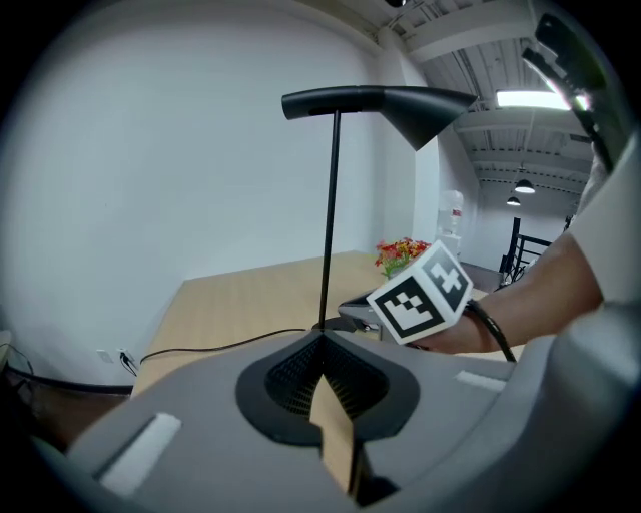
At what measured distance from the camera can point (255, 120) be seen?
1.672ft

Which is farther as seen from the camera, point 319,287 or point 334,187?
point 319,287

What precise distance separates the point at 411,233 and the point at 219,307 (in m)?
1.11

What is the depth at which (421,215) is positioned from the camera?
0.96 m

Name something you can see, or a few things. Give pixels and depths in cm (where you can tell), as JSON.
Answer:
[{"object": "pole", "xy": [330, 210], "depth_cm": 22.0}, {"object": "shade", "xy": [386, 104]}]

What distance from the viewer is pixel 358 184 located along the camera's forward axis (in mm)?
887

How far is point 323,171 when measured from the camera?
2.417ft

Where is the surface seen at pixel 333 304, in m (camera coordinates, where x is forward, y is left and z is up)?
(0.410, -0.035, -0.135)

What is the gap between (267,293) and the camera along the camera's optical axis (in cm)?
46.1

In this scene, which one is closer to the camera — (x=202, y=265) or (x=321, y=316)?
(x=321, y=316)

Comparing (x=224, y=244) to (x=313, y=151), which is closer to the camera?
(x=224, y=244)

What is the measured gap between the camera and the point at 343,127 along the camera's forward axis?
2.413 ft

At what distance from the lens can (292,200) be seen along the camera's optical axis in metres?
0.69

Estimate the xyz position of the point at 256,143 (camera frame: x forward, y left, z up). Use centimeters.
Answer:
(54.5, 27.8, 49.1)

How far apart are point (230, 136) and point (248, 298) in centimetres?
65.0

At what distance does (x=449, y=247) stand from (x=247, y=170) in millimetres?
1745

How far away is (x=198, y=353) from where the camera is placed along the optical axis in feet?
0.71

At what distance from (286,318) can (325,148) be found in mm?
817
